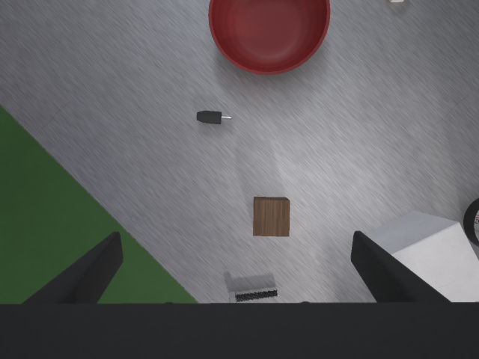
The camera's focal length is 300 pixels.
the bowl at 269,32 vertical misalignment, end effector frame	11.5 cm up.
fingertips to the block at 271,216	14.2 cm.
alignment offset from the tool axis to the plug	2.3 cm left, 3.6 cm up.
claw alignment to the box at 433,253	15.0 cm right, 5.5 cm down.
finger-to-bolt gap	18.8 cm.
